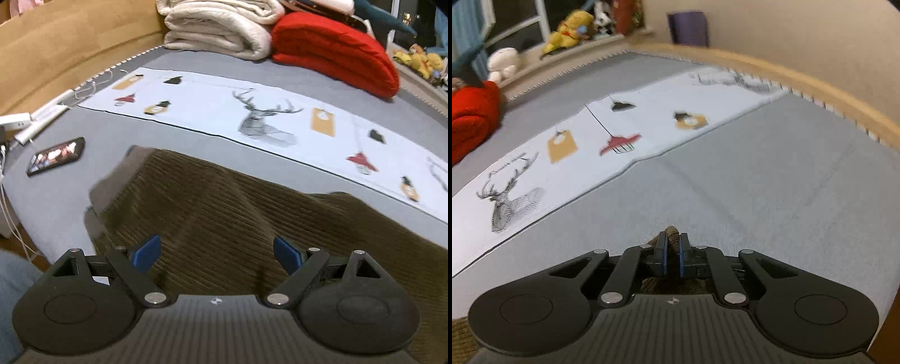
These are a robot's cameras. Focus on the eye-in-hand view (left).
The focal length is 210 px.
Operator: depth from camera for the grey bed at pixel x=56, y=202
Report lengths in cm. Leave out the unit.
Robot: 28.6
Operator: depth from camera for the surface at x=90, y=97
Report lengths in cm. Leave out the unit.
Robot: 52.7
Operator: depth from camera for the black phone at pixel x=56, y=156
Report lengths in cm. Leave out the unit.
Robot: 35.0
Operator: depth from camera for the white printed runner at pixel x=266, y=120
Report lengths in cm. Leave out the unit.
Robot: 42.5
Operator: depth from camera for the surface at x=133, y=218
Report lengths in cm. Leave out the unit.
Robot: 22.4
